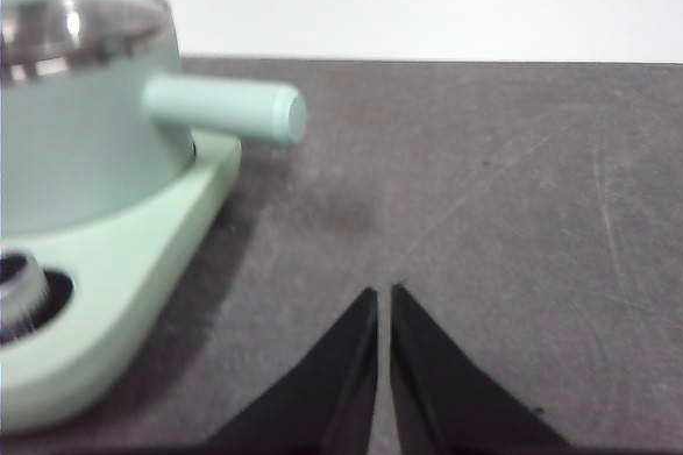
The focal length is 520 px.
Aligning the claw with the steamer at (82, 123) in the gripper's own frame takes fifteen centimetres left and zero centimetres up.
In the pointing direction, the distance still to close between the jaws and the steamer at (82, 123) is fifteen centimetres.
